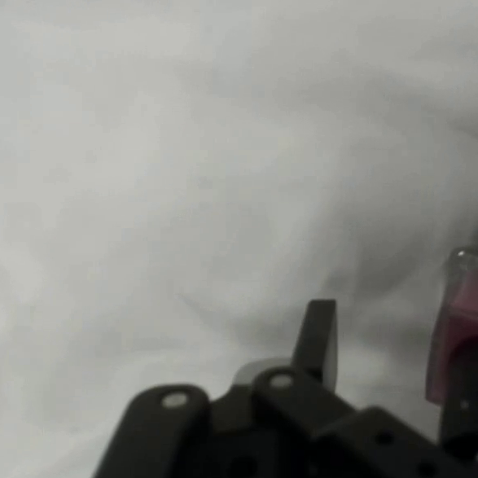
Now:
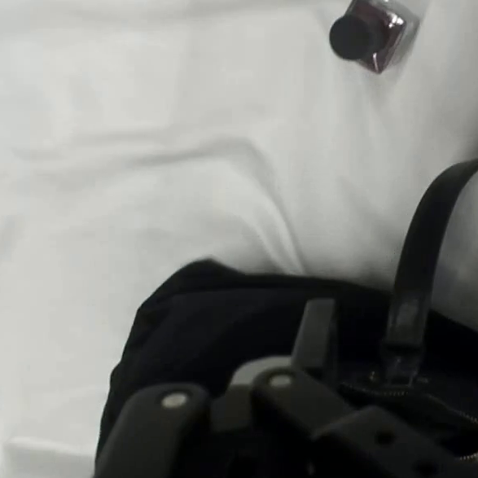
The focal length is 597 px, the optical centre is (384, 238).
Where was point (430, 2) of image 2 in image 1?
out of view
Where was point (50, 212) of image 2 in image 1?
hidden
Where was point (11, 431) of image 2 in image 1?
out of view
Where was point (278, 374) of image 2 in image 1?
on the gripper
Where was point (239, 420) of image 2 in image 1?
on the gripper
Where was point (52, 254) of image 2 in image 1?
out of view
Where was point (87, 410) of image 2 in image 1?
out of view
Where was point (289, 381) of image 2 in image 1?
on the gripper
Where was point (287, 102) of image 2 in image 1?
out of view
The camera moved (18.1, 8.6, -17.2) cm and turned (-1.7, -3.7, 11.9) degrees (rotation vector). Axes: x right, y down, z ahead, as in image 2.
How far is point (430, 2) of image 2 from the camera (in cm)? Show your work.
Same point in image 1: out of view, so can't triangulate
Estimated depth: about 29.7 cm
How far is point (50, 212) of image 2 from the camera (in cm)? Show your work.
Same point in image 1: hidden, so can't triangulate
Estimated depth: about 38.4 cm
